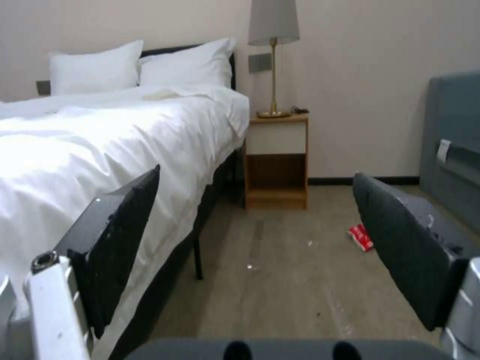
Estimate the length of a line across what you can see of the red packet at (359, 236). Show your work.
True span ≈ 13.9 cm
Opposite edges: (354, 226), (367, 250)
Span in pixels = sqrt((367 - 354)^2 + (250 - 226)^2) = 27 px
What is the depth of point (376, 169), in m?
1.819
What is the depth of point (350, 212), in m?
1.492
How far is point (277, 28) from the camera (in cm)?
140.7
